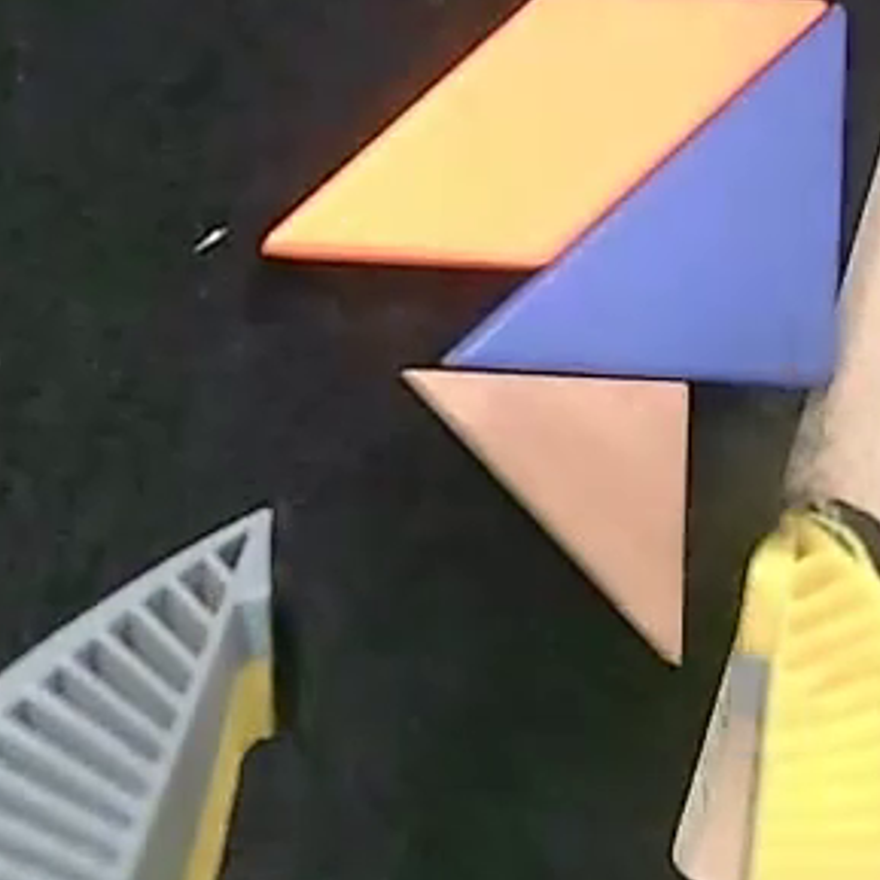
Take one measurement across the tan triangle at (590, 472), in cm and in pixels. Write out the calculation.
Actual size ~ 2.3 cm
Opposite edges: (536, 523), (683, 386)
Size in pixels = sqrt((683 - 536)**2 + (523 - 386)**2) = 201 px
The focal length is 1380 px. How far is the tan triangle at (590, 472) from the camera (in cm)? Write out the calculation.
Distance = focal length * actual size / size in pixels = 1380 * 2.3 / 201 = 15.8 cm
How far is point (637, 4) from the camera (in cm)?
16.3
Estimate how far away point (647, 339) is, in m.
0.162
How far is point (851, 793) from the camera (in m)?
0.094
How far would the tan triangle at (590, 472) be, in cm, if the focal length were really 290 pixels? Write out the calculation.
Distance = focal length * actual size / size in pixels = 290 * 2.3 / 201 = 3.3 cm
